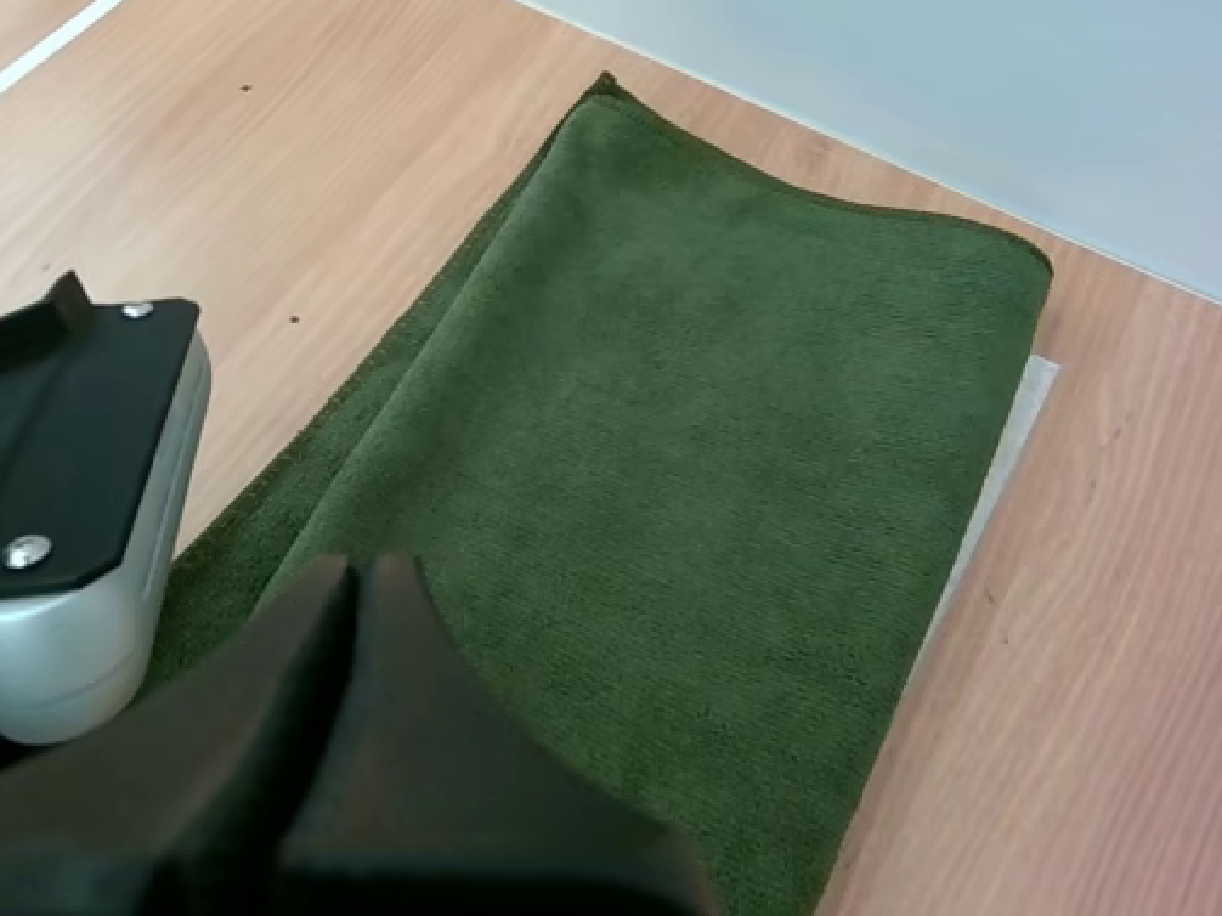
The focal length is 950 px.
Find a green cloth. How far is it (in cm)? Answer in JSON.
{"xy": [676, 428], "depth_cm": 31.6}
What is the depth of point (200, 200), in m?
0.396
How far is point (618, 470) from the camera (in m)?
0.310
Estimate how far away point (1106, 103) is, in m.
0.314
